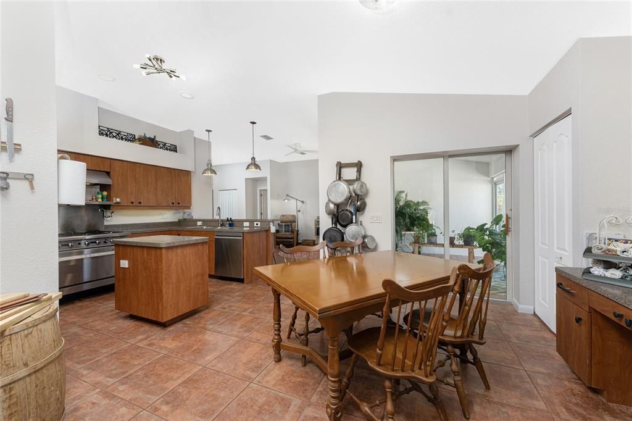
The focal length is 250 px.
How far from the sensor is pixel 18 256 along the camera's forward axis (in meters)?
1.54

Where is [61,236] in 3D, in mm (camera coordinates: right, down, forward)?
(-3467, 357, 3354)

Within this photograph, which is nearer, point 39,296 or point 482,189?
point 39,296

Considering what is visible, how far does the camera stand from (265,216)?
9109 mm

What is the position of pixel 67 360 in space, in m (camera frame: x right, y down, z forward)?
(-1.98, 1.19, 1.96)

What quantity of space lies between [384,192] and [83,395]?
3.37 m

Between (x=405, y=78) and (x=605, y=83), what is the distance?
164cm

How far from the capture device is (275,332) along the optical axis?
76.5 inches

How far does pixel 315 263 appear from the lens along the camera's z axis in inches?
81.1

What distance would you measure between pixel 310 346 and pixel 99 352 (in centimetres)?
179

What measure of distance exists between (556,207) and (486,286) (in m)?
1.60

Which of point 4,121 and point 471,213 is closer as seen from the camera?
point 4,121

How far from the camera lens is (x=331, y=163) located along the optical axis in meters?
3.60

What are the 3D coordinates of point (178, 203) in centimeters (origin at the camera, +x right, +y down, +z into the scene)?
(-296, -15, 529)

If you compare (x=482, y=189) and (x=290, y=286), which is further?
(x=482, y=189)

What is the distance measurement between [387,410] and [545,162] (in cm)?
285

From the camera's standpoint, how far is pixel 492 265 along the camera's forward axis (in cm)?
154

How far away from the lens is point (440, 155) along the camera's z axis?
333 centimetres

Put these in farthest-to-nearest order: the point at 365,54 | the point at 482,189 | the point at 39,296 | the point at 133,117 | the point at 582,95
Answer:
the point at 133,117
the point at 482,189
the point at 365,54
the point at 582,95
the point at 39,296

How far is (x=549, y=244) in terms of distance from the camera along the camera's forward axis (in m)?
2.48

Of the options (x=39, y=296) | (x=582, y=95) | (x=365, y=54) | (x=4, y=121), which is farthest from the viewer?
(x=365, y=54)

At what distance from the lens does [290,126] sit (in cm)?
523

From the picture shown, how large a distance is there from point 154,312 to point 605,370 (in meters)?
3.58
